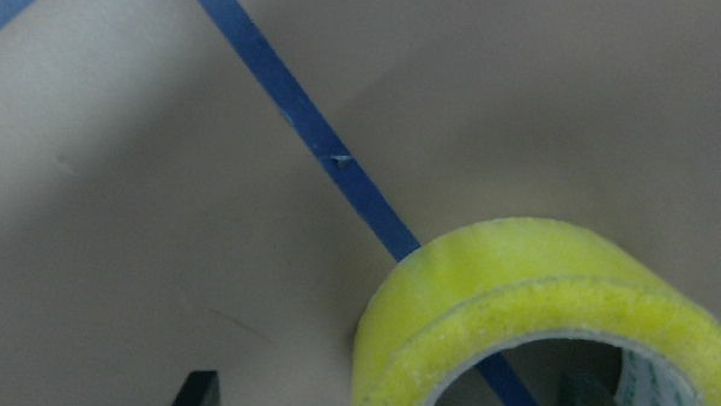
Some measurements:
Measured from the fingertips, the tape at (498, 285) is 1.8 inches away.
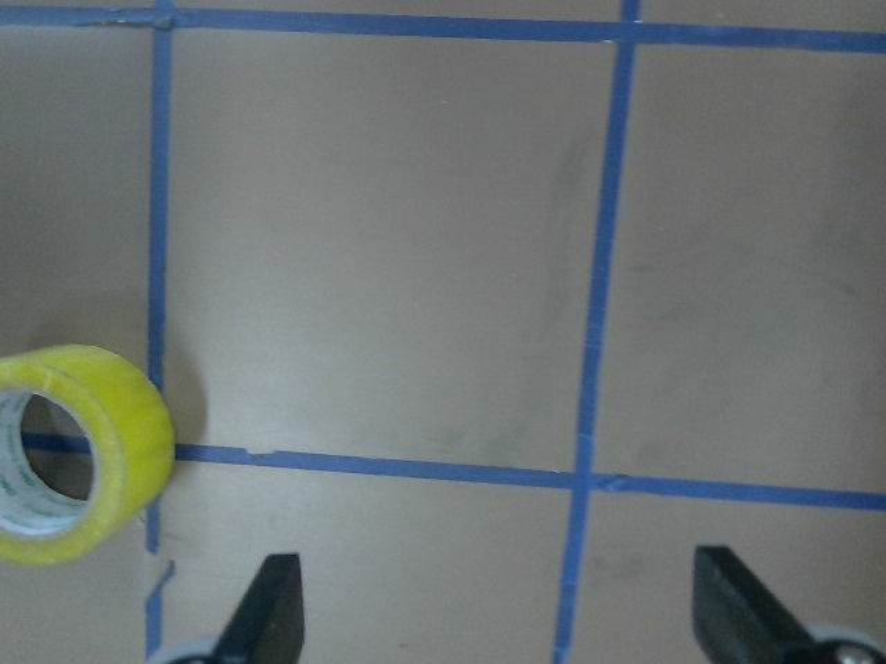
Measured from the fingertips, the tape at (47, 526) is 11.9 inches away.
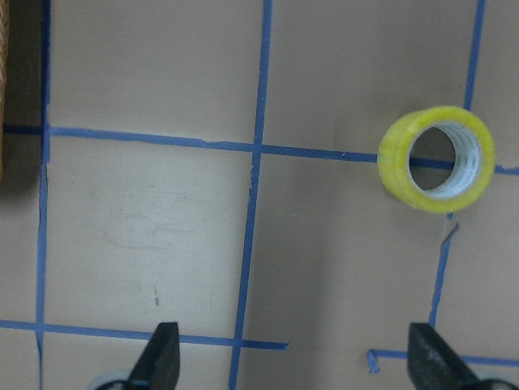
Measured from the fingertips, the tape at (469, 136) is 13.8 inches away.
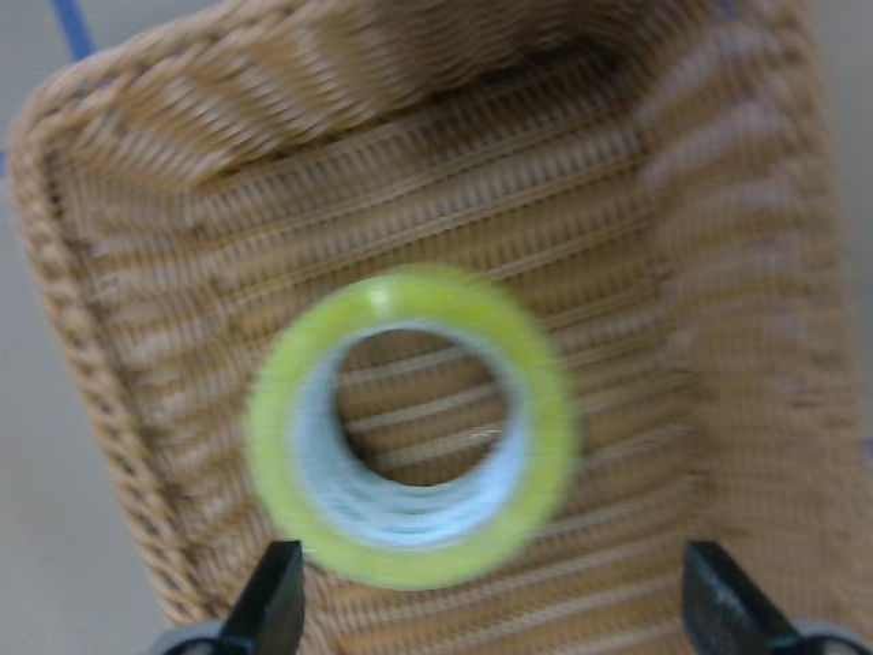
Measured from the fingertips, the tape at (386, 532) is 3.7 inches away.
